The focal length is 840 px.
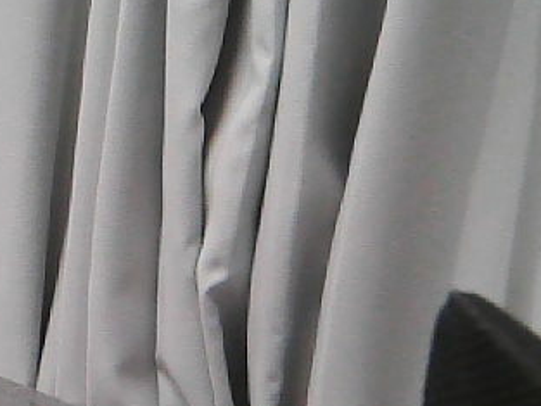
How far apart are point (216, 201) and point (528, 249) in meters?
0.21

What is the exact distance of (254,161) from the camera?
59.4cm

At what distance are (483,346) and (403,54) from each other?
47.5cm

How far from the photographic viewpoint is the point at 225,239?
602 mm

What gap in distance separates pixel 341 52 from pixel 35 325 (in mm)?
351

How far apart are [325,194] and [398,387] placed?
5.50 inches

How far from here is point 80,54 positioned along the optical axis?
70.8 cm

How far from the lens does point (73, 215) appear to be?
2.209ft

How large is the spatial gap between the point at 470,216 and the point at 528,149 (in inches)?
2.29

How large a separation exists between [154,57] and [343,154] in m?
0.16

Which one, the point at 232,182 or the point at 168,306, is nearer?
the point at 232,182

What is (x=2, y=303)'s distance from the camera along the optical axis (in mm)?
714

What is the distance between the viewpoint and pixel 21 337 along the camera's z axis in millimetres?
714

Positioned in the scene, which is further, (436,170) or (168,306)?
(168,306)

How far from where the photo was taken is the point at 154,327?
2.222ft

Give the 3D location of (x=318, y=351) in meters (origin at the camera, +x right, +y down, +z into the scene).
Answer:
(0.032, 0.102, 0.606)

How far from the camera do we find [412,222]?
587mm

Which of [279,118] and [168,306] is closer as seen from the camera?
[279,118]

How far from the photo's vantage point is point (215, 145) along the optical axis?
60.4 centimetres

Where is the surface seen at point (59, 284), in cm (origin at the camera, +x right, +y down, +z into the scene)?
(-17.6, 6.8, 70.2)

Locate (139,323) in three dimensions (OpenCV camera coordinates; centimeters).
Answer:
(-10.4, 9.5, 67.1)
